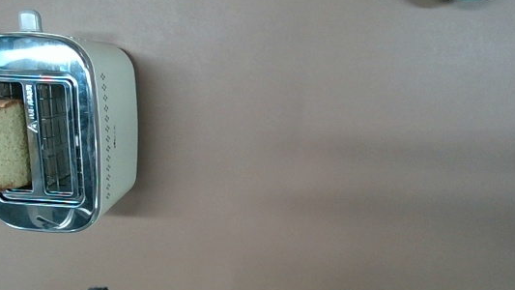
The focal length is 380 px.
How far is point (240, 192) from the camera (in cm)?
65.6
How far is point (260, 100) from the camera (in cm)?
61.4
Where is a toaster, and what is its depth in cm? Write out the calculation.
Location: (73, 83)
Opposite edges: (51, 34), (59, 231)
Size in the image = √((59 − 51)² + (231 − 34)²) = 197 px
Physical size ≈ 24.6 cm
Depth = focal length × physical size / size in the image = 380 × 24.6 / 197 = 47.5 cm
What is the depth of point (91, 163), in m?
0.468
